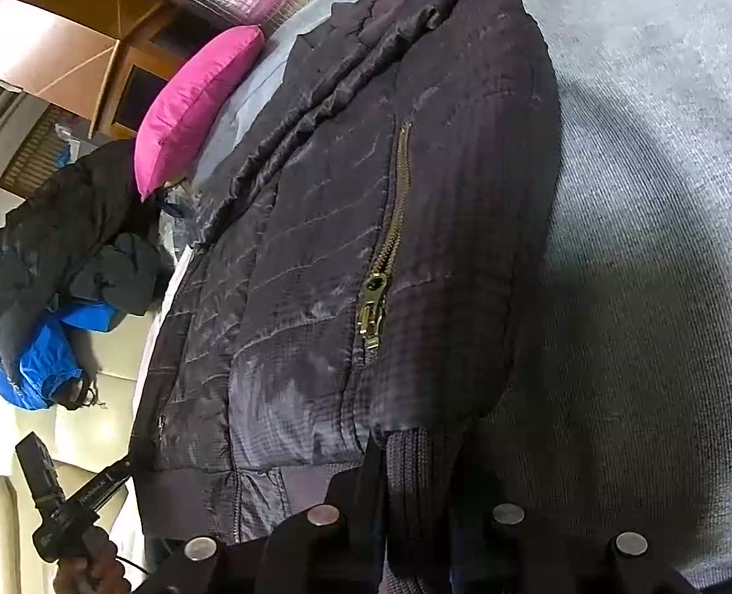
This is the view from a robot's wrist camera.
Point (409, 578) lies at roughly 8.1 cm from the camera.
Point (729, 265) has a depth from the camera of 8.4 cm.
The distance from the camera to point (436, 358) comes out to 9.6 cm.
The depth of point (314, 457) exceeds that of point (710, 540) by 8.4 cm.
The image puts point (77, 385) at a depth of 66.6 cm.
